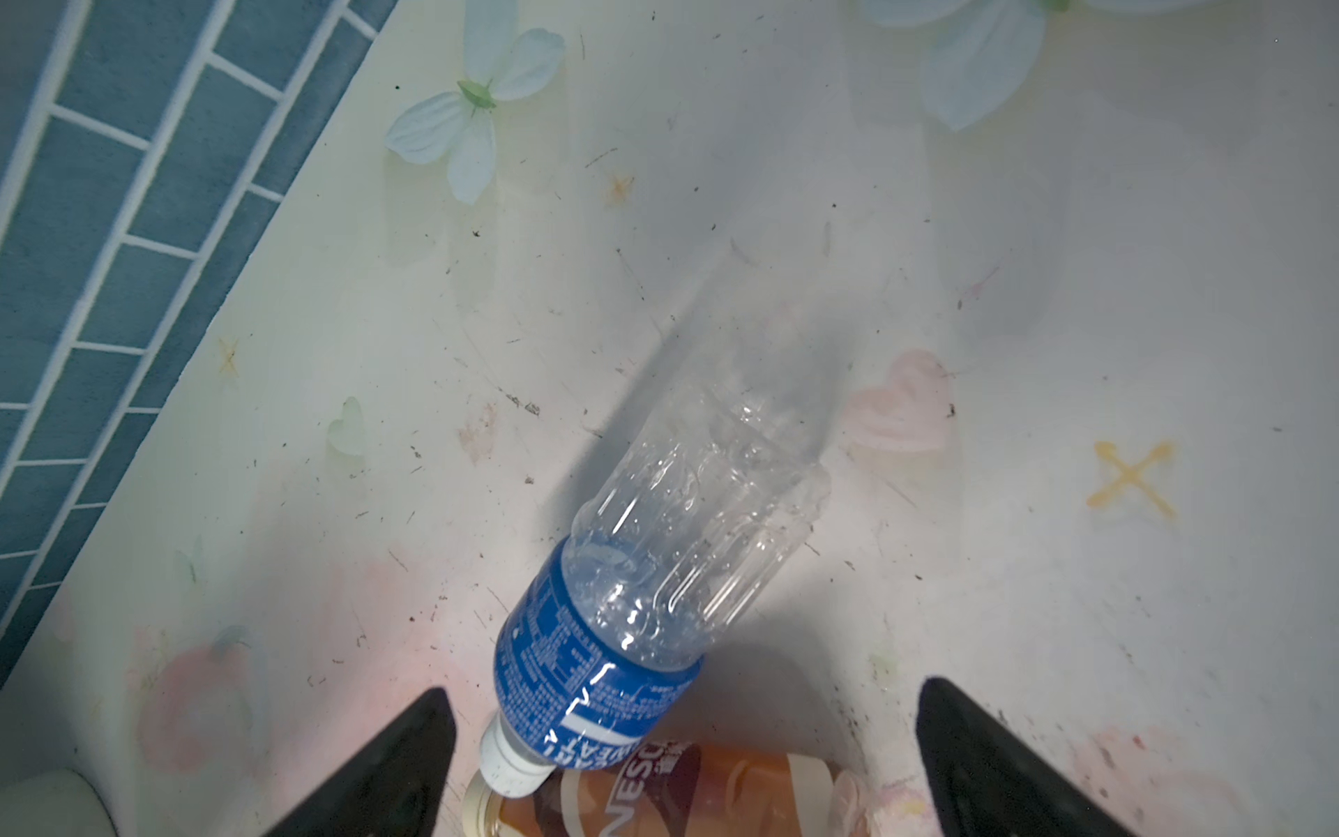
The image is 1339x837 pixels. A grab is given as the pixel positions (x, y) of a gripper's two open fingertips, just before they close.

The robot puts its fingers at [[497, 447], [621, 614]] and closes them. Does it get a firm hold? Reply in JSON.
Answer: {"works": false, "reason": "finger_hits_object"}

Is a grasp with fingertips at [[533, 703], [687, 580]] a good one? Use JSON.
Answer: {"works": false, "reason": "finger_hits_object"}

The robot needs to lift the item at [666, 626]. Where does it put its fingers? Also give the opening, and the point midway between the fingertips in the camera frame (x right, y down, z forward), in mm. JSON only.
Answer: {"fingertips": [[549, 538], [711, 717]], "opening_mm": 83, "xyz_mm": [-21, 62, 170]}

